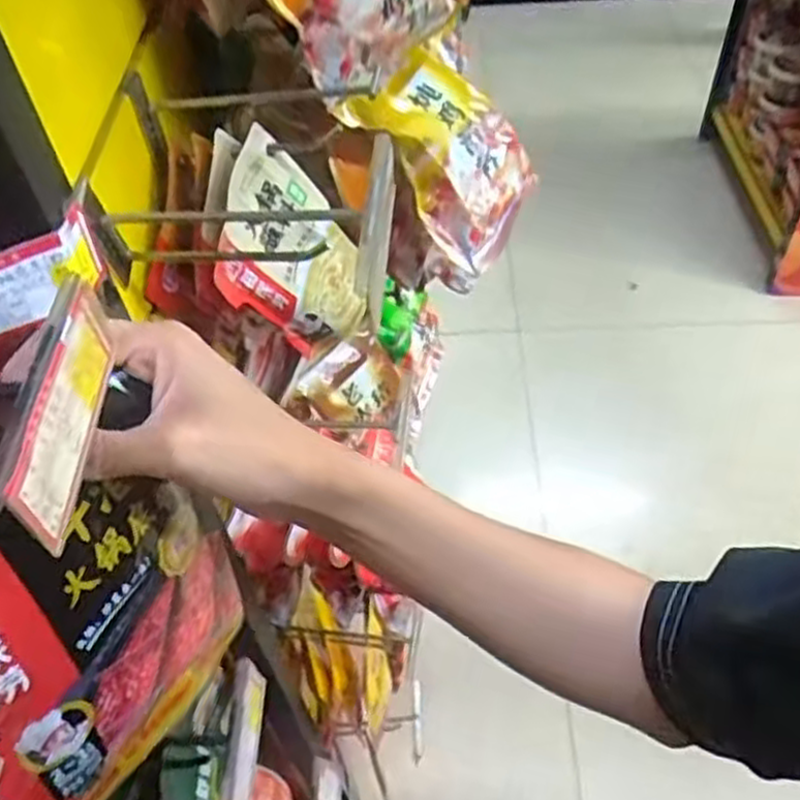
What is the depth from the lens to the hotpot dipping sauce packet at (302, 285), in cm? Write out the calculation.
Edge pixels: (231, 173), (355, 324)
Actual size across the view ≈ 14.0 cm
Apparent size = √((355 − 231)² + (324 − 173)²) = 195 px
Focal length ≈ 780 px
Depth = focal length × actual size ÷ apparent size = 780 × 14.0 ÷ 195 = 56.0 cm
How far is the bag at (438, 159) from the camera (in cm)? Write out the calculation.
Edge pixels: (347, 97), (484, 271)
Actual size across the view ≈ 17.4 cm
Apparent size = √((484 − 347)² + (271 − 97)²) = 221 px
Depth = focal length × actual size ÷ apparent size = 780 × 17.4 ÷ 221 = 61.4 cm
